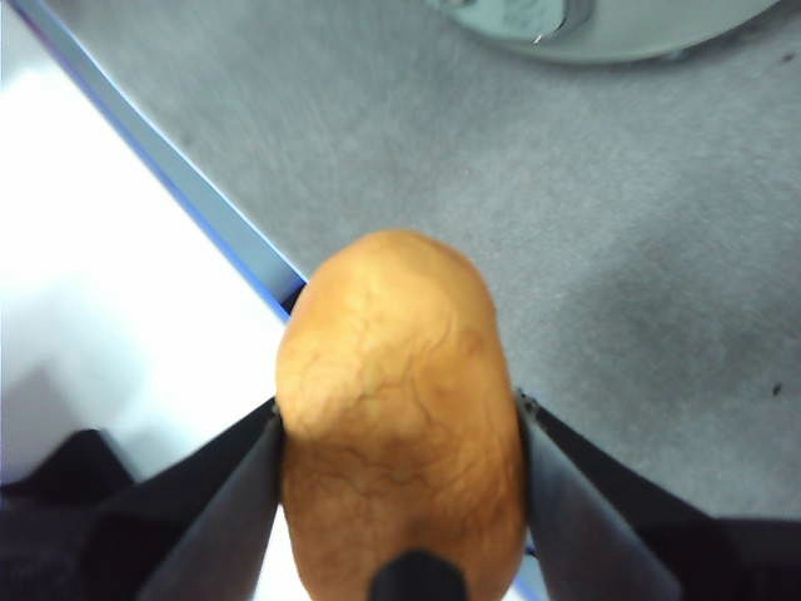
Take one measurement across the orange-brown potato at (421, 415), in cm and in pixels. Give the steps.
Real size ≈ 4.6 cm
Opposite edges: (284, 423), (514, 411)
Apparent size = √((514 − 284)² + (423 − 411)²) = 230 px
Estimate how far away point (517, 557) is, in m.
0.111
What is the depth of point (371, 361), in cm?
10.4
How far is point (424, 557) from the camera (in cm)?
8.0
